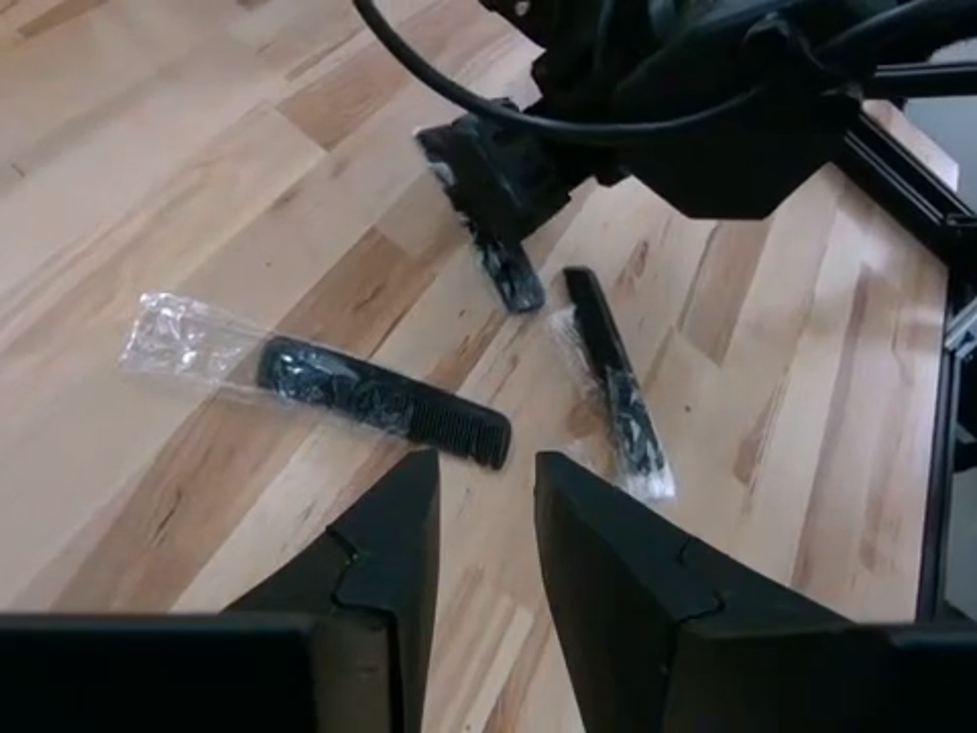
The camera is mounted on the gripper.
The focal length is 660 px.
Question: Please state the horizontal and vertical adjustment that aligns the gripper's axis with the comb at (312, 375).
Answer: Left: 0.062m; down: 0.050m.

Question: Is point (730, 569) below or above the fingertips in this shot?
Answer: Below.

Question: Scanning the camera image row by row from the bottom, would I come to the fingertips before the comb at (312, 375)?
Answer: Yes.

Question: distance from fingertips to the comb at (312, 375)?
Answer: 0.205m.

